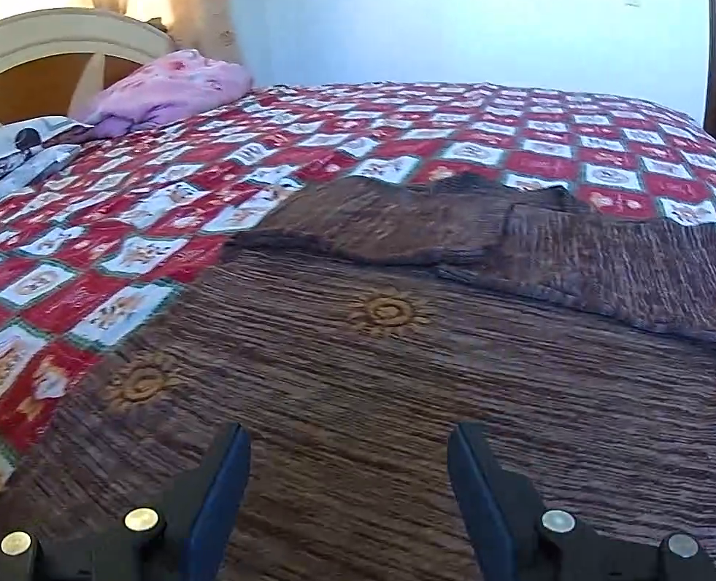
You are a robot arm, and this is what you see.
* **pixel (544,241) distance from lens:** 14.1 in
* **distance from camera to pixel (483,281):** 12.4 in
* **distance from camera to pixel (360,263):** 14.1 in
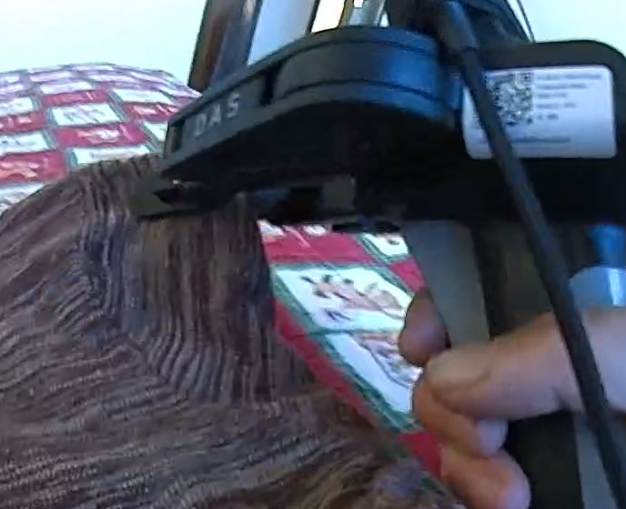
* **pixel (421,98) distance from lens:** 4.2 in
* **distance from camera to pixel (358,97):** 4.1 in
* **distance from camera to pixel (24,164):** 19.2 in
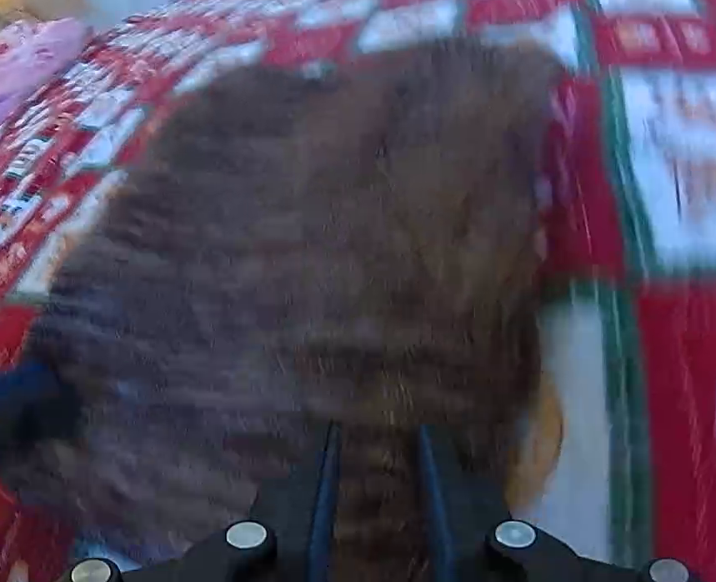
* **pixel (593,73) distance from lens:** 9.5 in
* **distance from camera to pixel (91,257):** 7.5 in
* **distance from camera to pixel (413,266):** 5.6 in
